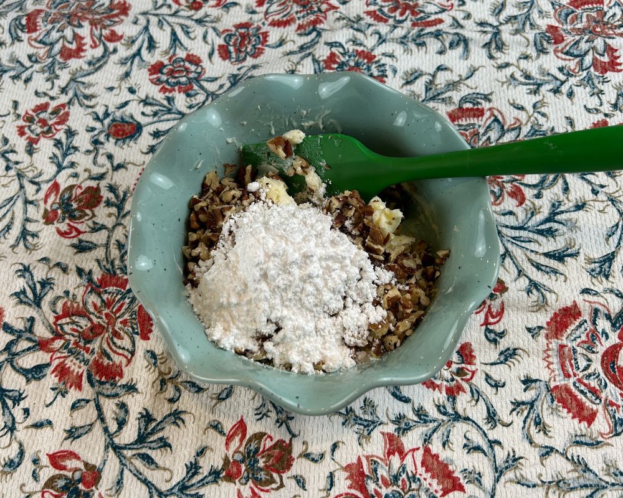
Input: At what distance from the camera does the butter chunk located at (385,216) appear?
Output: 38.4 centimetres
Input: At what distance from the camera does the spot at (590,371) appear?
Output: 38.4 centimetres
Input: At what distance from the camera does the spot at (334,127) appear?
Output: 39.9 centimetres
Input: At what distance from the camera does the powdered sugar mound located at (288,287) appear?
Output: 35.3 centimetres
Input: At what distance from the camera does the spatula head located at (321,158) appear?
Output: 39.3 centimetres
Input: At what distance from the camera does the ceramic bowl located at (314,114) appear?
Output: 39.4 centimetres
